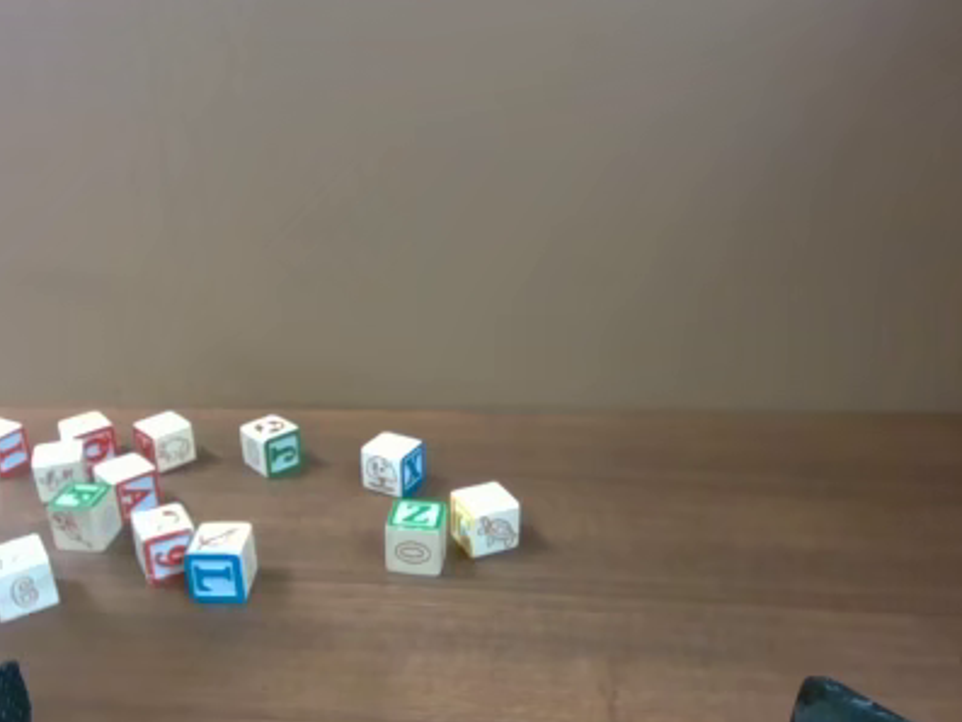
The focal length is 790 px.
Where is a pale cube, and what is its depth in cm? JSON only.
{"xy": [15, 563], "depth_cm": 40.1}
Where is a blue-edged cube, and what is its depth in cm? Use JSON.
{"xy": [219, 558], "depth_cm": 41.0}
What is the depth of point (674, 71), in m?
0.52
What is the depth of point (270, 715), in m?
0.34
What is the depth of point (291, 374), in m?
0.64
